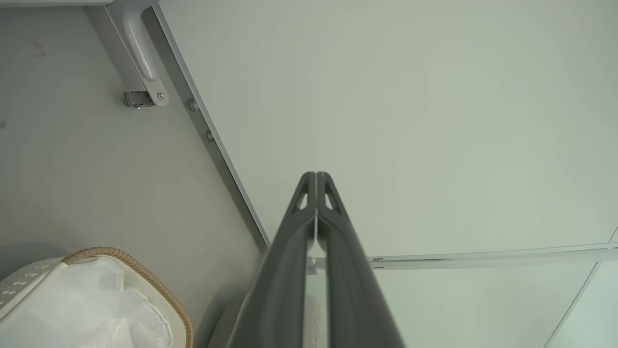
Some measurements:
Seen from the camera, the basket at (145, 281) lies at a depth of 35.4 cm.
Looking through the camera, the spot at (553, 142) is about 51.5 cm away.
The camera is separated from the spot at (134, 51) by 44.3 cm.
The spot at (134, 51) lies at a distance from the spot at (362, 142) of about 53.4 cm.
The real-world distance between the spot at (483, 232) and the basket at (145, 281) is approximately 85.7 cm.
